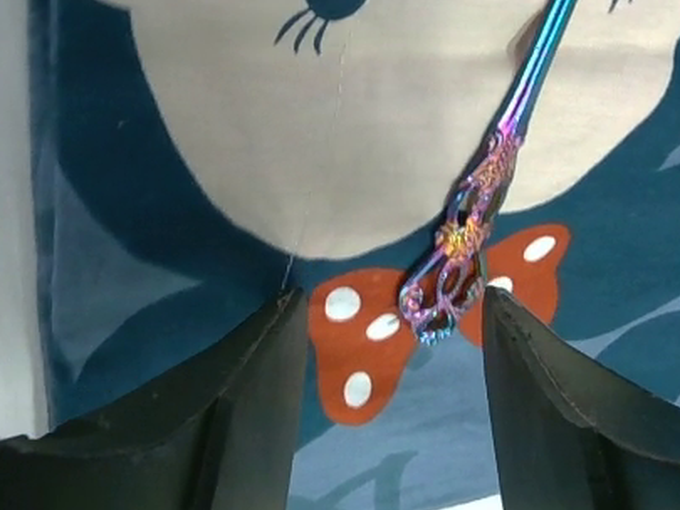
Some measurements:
- What's the range from the camera to the utensil at 548,51 (meters)? Answer in JSON.
- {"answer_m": 0.129}
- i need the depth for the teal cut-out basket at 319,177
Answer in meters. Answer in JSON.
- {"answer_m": null}
- what depth is the spot at pixel 281,15 at
Answer in meters. Answer in JSON.
- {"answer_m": 0.107}
- In the actual world, the spot at pixel 387,341 is how far from the spot at pixel 657,34 (meters)? Answer in JSON.
- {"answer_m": 0.099}
